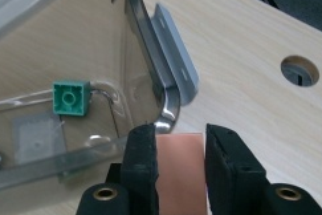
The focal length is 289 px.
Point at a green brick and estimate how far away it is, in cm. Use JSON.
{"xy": [71, 97], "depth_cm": 30.3}
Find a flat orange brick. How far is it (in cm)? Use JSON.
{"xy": [182, 175], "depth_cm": 10.4}
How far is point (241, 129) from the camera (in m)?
0.322
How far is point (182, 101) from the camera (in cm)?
21.4
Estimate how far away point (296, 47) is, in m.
0.383
